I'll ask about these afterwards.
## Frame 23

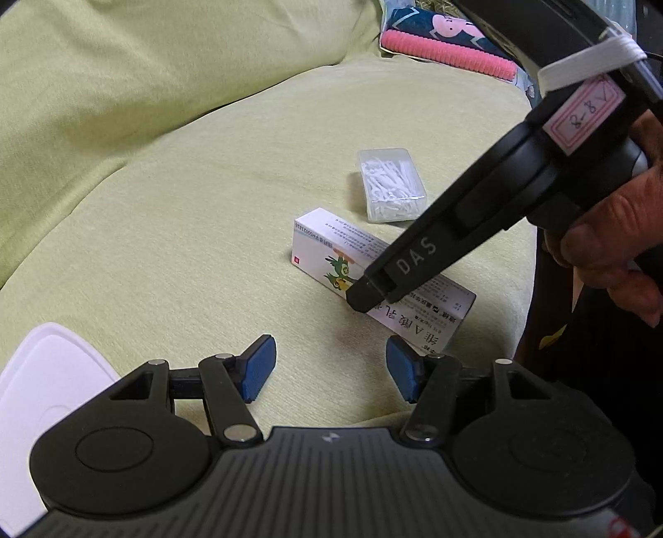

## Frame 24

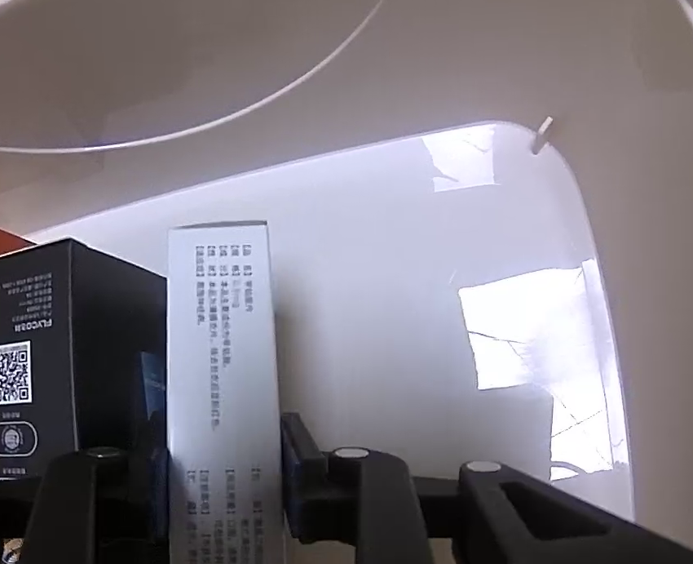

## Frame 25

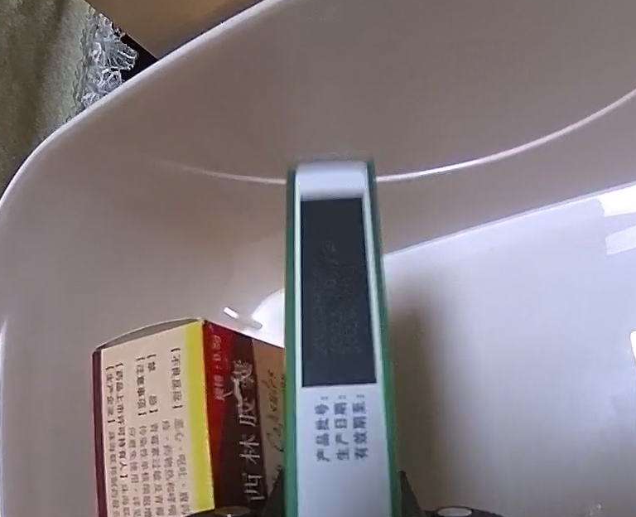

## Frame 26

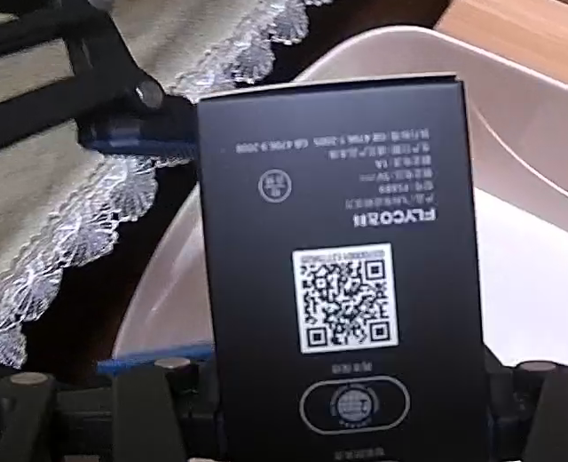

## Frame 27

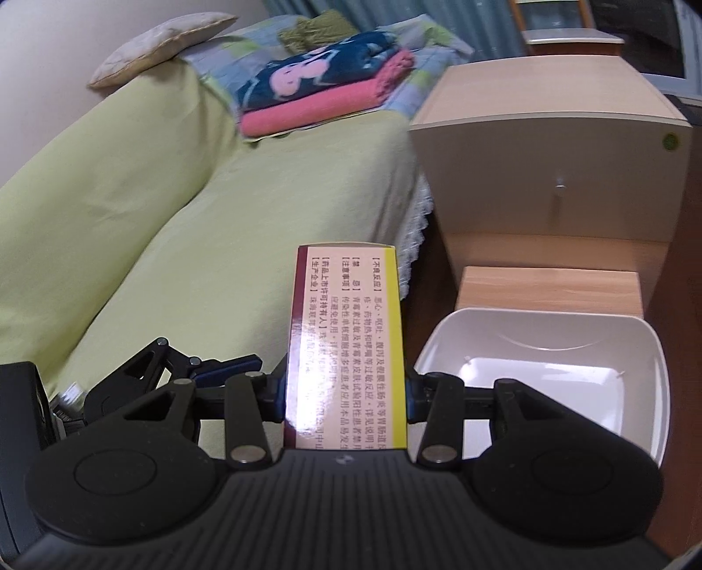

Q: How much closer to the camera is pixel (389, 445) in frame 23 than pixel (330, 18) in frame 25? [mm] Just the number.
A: 73
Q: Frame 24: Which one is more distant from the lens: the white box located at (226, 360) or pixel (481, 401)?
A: pixel (481, 401)
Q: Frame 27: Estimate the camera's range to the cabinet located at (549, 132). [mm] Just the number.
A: 301
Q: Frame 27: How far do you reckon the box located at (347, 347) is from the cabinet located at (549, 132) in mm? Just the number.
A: 369
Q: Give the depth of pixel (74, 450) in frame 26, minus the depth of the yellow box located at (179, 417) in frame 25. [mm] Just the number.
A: -55
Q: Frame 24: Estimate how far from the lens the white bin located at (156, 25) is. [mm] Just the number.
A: 147
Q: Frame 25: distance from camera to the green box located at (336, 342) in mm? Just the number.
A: 97
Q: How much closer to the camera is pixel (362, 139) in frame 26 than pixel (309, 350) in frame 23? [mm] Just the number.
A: 94
